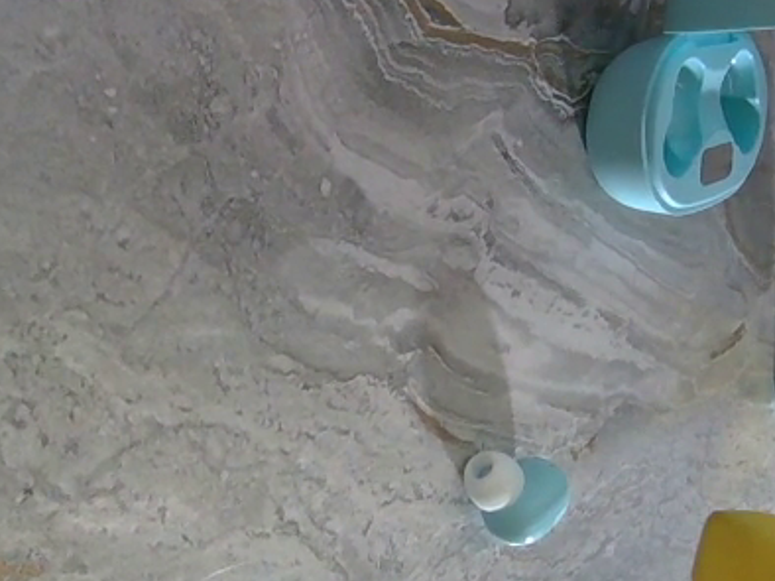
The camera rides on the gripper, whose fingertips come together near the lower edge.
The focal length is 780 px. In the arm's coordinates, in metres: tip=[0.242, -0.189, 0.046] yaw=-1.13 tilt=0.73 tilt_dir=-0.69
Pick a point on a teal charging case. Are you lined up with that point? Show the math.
Teal charging case: pixel (679, 107)
Going straight down, the gripper lands at: (163, 470)
Offset right in the image ≈ 0.120 m
Offset up in the image ≈ 0.058 m
Image right, in the arm's axes = (cos(yaw), sin(yaw)) = (cos(-1.13), sin(-1.13)) = (0.427, -0.904)
Image up, in the arm's axes = (-sin(yaw), cos(yaw)) = (0.904, 0.427)
Move = offset right × image right + offset up × image up = 0.120 × (0.427, -0.904) + 0.058 × (0.904, 0.427) = (0.104, -0.084) m
Goal = tip + move = (0.242, -0.189) + (0.104, -0.084) = (0.346, -0.273) m
Distance to move = √(0.104² + (-0.084)²) = 0.134 m
Lined up (within 0.02 m)? 0.134 ≥ 0.02, so no
